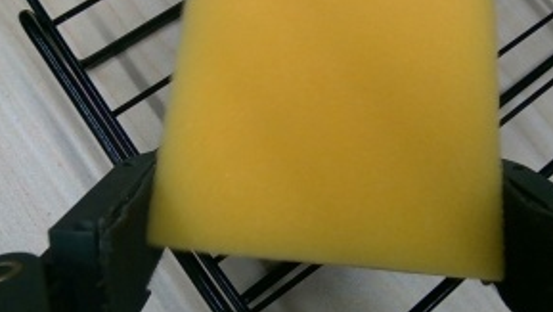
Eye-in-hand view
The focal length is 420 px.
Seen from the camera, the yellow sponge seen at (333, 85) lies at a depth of 78 millimeters.
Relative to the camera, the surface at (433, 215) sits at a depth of 75 millimeters.
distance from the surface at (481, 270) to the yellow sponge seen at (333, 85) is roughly 43 millimeters
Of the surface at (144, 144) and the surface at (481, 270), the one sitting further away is the surface at (144, 144).
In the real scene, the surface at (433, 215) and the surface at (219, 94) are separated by 45 millimeters, point to point.
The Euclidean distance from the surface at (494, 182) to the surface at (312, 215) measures 35 millimeters.
